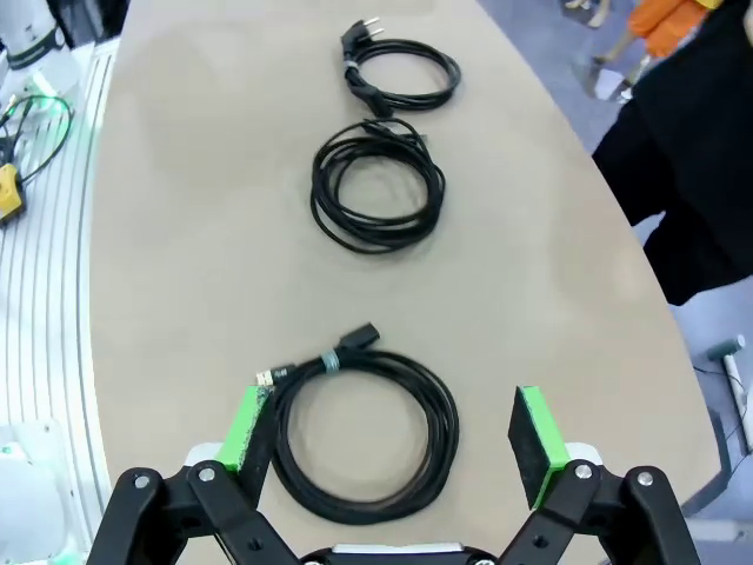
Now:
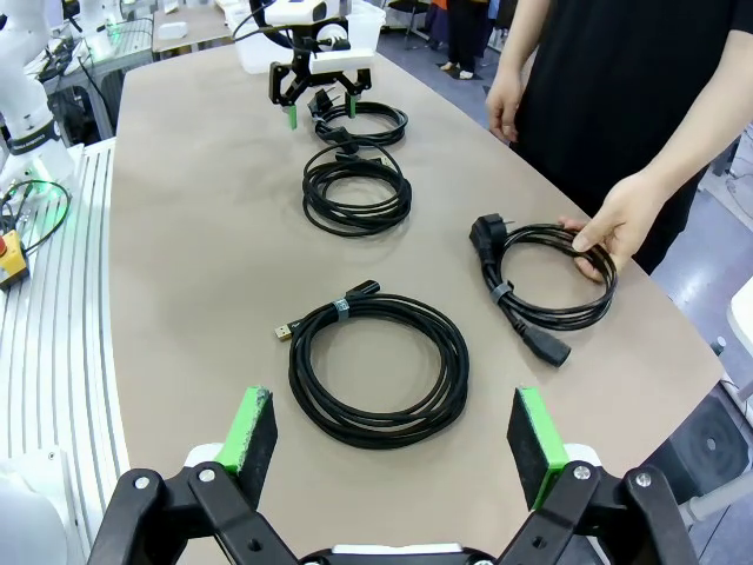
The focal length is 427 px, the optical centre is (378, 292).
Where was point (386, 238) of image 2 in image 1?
[403, 257]
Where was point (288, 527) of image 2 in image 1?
out of view
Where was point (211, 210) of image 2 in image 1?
[204, 187]
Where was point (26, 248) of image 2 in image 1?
[24, 178]
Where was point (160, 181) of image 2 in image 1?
[153, 135]
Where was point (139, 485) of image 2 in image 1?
on the gripper
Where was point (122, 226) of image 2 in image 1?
[106, 198]
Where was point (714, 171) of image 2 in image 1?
out of view
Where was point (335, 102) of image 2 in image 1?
[377, 38]
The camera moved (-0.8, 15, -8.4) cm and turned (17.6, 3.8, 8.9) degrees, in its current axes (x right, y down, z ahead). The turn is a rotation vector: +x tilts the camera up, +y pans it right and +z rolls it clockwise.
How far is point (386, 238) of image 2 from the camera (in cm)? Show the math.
Match in image 1: (403, 257)
Lens distortion: small
Corrected for the turn = (403, 257) rotated by (-17.6, -3.8, -8.9) degrees = (379, 388)
Disparity in y = 388 - 238 = 150 px
Pixels from centre = 388 - 292 = 96 px
Depth = (focal length * move down - pixels from centre * move ahead) / disparity = (427 * 15 - 96 * (-8.4)) / 150 = (6405 - (-806.4)) / 150 = 7211.4 / 150 = 48.1 cm
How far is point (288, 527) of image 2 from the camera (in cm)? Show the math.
Match in image 1: out of view, so can't triangulate
Estimated depth: about 27.4 cm
